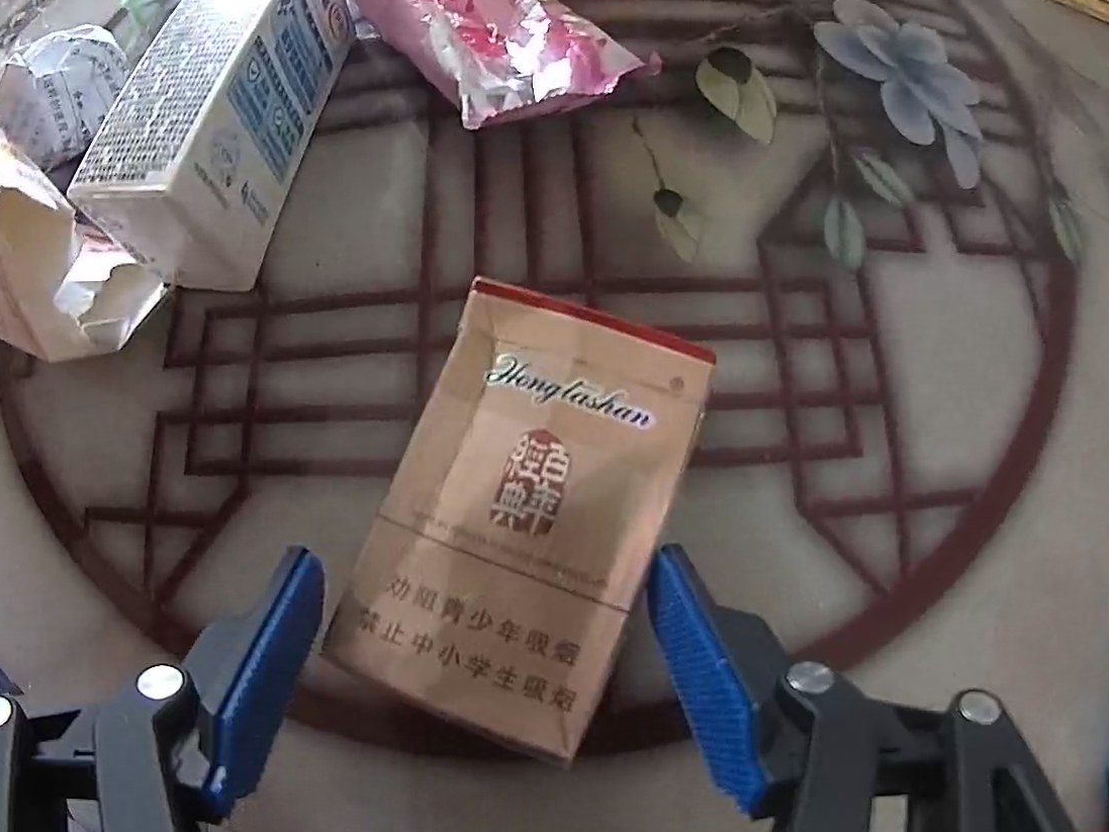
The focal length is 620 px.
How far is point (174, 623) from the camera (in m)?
0.144
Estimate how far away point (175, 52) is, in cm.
13.6
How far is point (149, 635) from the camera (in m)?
0.143
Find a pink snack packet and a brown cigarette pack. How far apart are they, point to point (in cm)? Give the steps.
Pink snack packet: pixel (503, 49), depth: about 15.4 cm
Brown cigarette pack: pixel (516, 532), depth: about 11.0 cm
Offset in the image plane: about 12.1 cm
Depth offset = 15.4 - 11.0 = 4.4 cm
Straight-line distance = sqrt(offset in the image plane^2 + depth offset^2) = sqrt(12.1^2 + 4.4^2) = 12.9 cm
